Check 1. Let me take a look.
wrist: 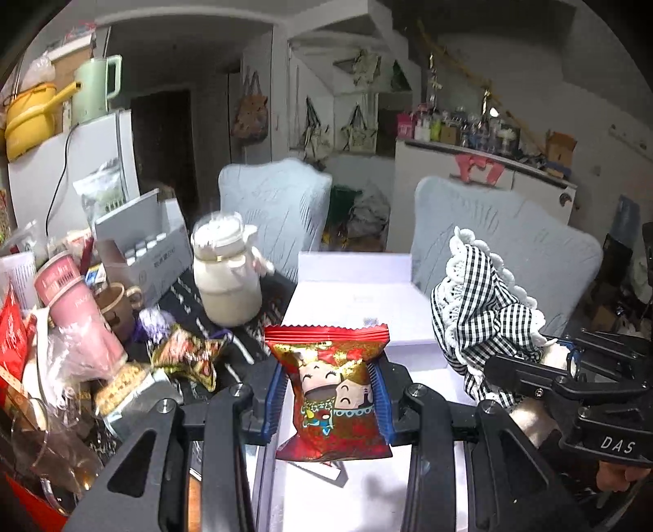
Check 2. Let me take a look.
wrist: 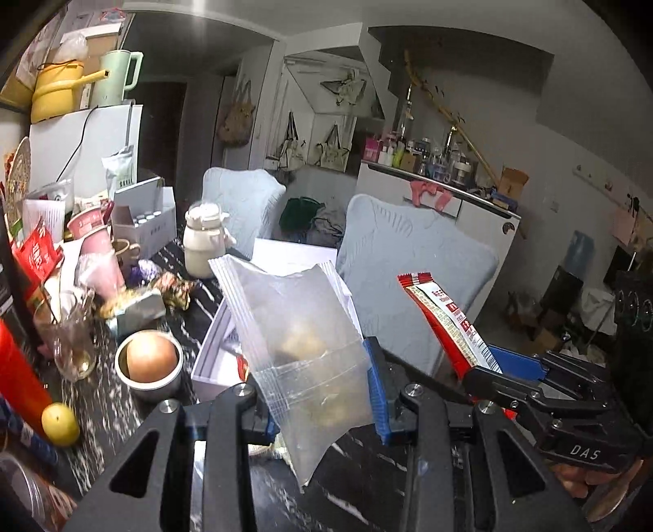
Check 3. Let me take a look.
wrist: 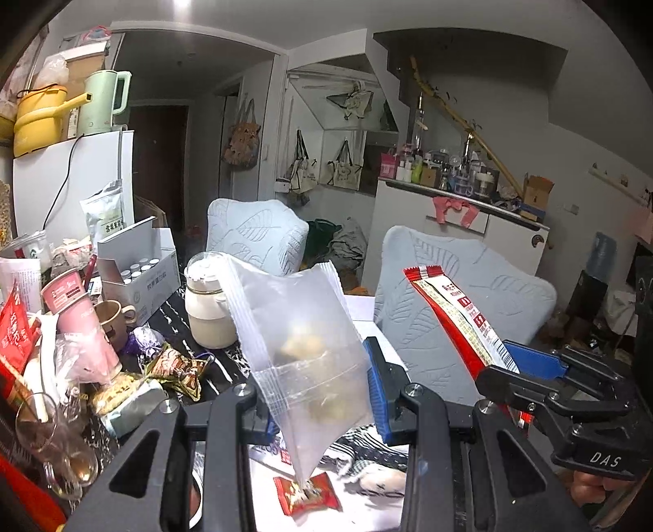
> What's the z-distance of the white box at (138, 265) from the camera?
approximately 18.0 inches
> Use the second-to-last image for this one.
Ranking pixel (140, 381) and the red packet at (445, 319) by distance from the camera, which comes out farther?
pixel (140, 381)
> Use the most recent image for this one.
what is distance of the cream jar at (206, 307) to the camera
approximately 14.2 inches
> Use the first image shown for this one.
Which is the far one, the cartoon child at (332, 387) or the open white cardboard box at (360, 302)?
the open white cardboard box
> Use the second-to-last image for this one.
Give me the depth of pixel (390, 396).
approximately 3.1 inches
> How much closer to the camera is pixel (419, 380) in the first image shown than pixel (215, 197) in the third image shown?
98.9 inches
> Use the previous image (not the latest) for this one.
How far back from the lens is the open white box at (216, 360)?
approximately 13.1 inches
